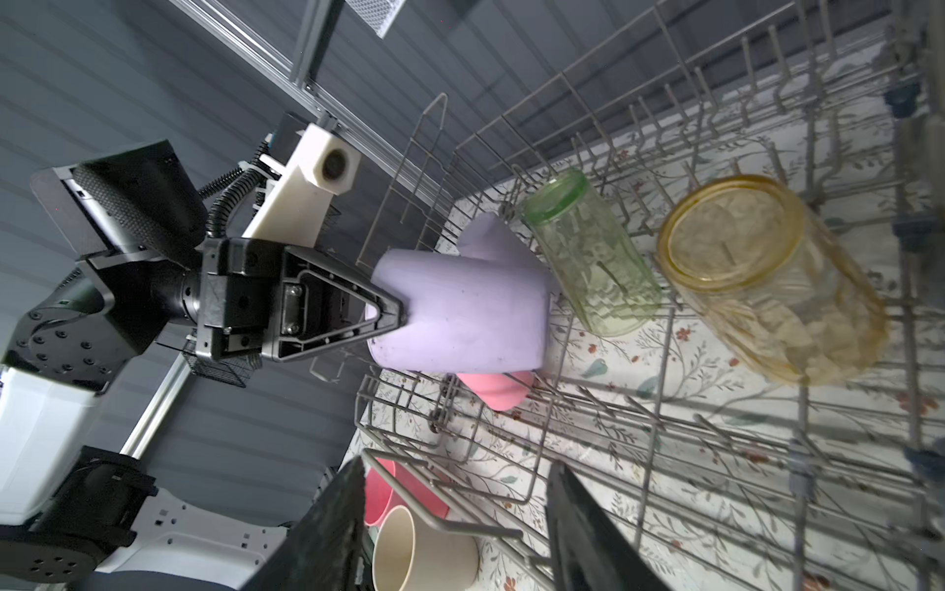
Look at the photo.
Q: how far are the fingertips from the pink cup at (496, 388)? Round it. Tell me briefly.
29 cm from the fingertips.
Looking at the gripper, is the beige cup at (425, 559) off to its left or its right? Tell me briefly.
Easy: left.
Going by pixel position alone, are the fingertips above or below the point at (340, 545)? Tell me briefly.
In the picture, the fingertips are above the point at (340, 545).
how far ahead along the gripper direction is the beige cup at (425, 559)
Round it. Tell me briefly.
12 cm from the fingertips.
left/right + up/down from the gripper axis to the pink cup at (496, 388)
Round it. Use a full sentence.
It's 4 cm to the right and 17 cm down in the gripper's frame.
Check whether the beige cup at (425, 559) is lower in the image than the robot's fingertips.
Yes.
